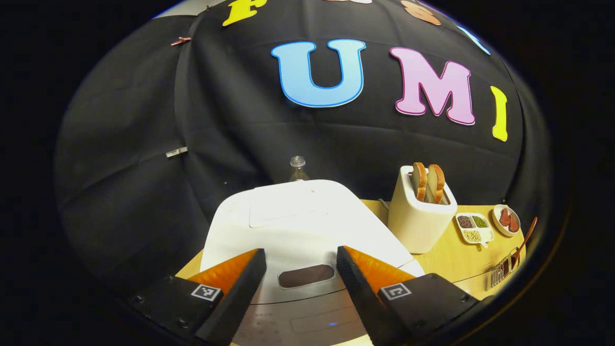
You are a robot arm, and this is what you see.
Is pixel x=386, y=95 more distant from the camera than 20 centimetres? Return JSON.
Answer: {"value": true}
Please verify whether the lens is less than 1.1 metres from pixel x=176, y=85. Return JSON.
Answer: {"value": true}
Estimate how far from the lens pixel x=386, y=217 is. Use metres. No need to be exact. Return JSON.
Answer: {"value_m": 0.46}
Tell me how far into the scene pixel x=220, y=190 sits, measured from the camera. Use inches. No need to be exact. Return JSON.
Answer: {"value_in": 30}
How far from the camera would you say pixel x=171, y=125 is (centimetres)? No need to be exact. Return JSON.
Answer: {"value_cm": 56}
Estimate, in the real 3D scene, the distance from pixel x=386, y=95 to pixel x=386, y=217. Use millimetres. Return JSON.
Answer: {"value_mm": 437}
